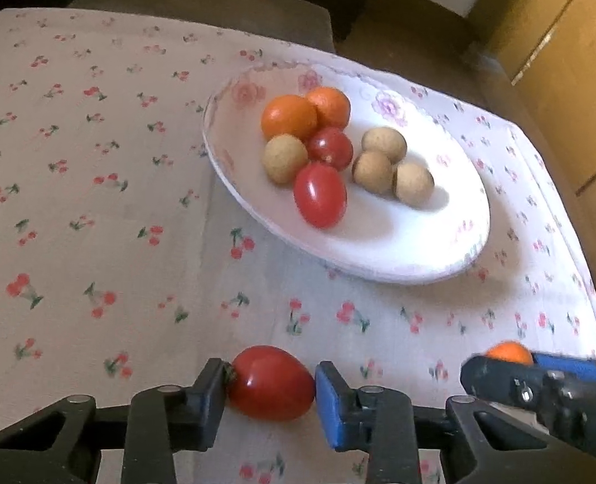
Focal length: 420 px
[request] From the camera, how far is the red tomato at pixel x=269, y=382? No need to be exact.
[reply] Somewhere near 14 cm.
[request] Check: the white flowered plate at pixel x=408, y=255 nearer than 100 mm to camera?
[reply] no
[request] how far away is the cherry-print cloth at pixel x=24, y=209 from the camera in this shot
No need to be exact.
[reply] I'd estimate 18 cm.
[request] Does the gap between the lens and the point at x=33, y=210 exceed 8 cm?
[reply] yes
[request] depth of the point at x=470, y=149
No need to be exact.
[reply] I'd estimate 36 cm.
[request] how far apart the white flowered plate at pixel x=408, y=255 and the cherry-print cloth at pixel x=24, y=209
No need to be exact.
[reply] Roughly 21 cm in a straight line.
